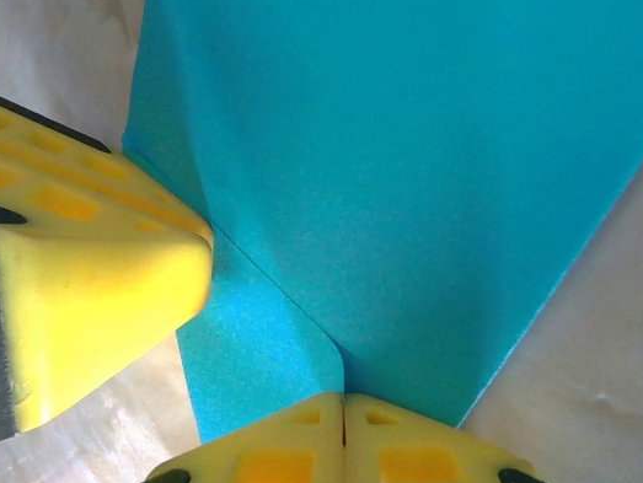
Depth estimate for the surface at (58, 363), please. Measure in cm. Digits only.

8

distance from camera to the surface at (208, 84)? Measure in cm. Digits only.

10

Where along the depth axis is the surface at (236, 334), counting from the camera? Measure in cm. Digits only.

11

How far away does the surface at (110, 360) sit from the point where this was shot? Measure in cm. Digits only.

9

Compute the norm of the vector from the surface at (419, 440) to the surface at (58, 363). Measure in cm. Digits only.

6

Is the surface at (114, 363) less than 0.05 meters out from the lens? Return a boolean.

False

